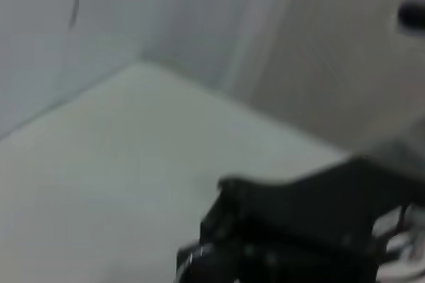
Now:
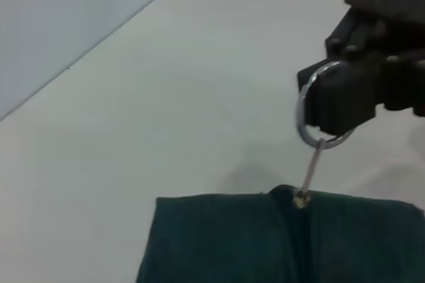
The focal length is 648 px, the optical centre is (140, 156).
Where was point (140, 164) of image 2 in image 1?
[3, 281]
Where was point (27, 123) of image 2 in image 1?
out of view
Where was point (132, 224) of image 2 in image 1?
out of view
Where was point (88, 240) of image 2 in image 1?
out of view
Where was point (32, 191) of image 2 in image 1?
out of view
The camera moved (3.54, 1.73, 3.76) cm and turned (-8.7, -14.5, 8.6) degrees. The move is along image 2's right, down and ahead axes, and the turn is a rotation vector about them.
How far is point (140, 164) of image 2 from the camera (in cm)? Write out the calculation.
Same point in image 1: (3, 281)
Lens distortion: small
With the camera's turn undone = (3, 281) rotated by (8.7, 14.5, -8.6) degrees = (182, 186)
Disparity in x = 182 - 140 = 42 px
Pixels from centre = 182 - 140 = 42 px
Depth = (focal length × move right - pixels from centre × move ahead) / disparity = (648 × 3.54 - 42 × 3.76) / 42 = (2293.92 - 157.92) / 42 = 2136 / 42 = 50.9 cm
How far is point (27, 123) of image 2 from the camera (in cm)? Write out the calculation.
Same point in image 1: out of view, so can't triangulate
Depth ≈ 53.1 cm
